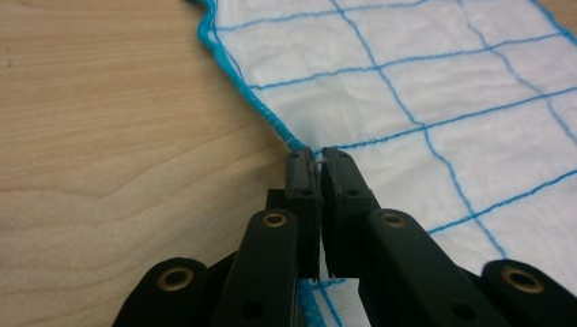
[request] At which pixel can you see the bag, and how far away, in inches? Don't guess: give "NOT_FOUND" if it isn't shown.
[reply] NOT_FOUND
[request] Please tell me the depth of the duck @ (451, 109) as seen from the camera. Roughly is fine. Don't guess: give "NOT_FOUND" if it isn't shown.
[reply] NOT_FOUND
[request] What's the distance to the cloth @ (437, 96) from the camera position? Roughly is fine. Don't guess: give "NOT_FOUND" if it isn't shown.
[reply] It's 7 inches away.
